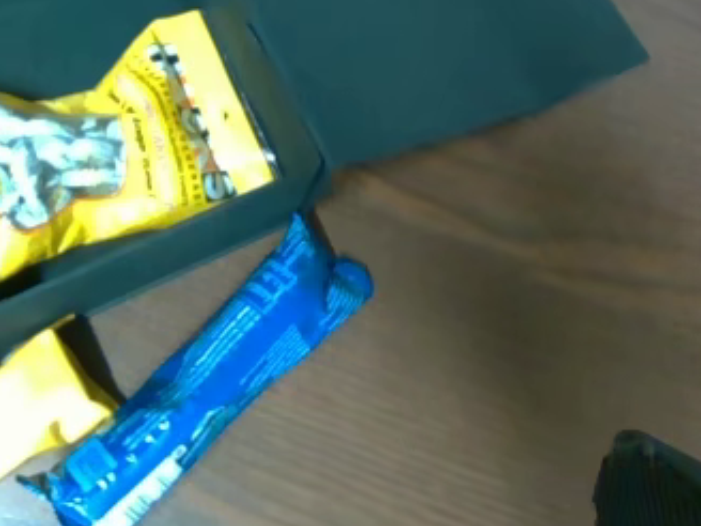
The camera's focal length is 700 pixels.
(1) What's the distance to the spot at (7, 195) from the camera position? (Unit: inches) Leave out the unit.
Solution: 11.7
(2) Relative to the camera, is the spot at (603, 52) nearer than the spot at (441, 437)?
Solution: nope
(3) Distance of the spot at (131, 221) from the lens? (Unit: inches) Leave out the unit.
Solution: 12.7
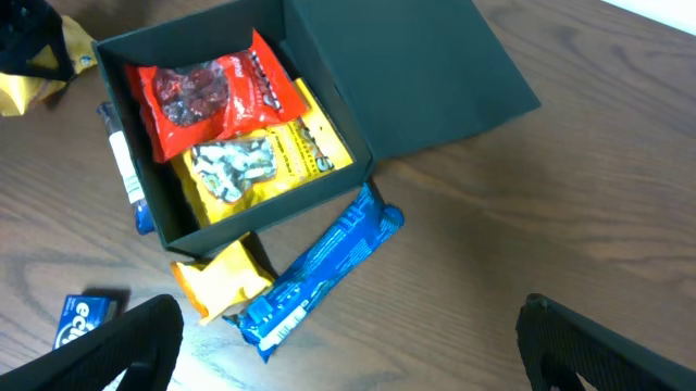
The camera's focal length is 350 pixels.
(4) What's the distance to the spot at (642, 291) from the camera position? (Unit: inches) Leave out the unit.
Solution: 14.5
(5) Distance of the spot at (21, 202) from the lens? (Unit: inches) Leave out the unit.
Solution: 13.3
